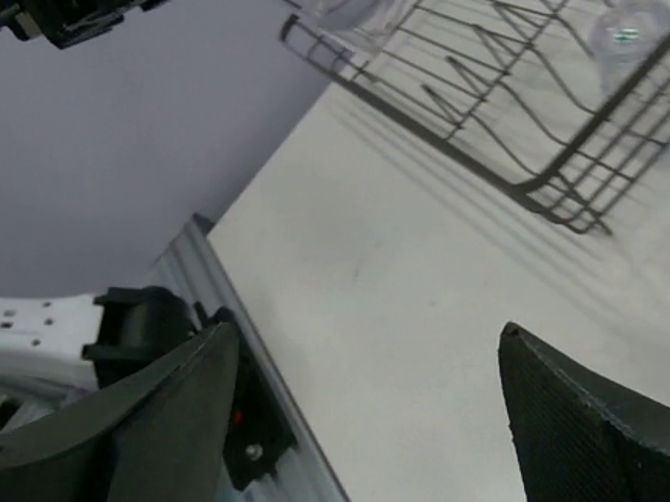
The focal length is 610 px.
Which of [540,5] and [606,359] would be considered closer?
[606,359]

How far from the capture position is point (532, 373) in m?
0.118

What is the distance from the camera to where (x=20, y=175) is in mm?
690

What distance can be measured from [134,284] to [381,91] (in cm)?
41.7

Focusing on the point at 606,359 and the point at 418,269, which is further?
the point at 418,269

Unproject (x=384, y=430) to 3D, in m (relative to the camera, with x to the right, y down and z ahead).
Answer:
(0.037, 0.133, 0.444)

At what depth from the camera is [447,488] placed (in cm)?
39.0

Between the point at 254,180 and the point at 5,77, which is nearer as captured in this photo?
the point at 5,77

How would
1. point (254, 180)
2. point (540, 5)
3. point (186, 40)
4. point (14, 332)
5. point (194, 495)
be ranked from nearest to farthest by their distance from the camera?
point (194, 495) < point (14, 332) < point (540, 5) < point (186, 40) < point (254, 180)

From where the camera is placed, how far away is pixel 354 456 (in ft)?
1.486

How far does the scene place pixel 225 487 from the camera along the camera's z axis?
52.9 centimetres

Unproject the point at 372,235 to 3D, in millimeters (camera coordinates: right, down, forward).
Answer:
(35, -14, 553)

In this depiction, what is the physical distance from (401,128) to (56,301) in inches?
13.60

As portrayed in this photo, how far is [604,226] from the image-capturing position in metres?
0.389

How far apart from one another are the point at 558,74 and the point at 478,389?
27.0cm

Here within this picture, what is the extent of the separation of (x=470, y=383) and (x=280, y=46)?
0.484 m

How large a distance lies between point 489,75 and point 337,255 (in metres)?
0.217

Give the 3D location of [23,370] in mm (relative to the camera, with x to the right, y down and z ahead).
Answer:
(-234, 90, 465)

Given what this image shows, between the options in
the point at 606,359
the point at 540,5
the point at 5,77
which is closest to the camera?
the point at 606,359

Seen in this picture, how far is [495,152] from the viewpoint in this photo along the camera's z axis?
1.637 ft

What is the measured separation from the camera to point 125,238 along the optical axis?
777mm

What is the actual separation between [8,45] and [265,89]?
10.74 inches

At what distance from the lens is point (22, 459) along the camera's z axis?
0.226ft
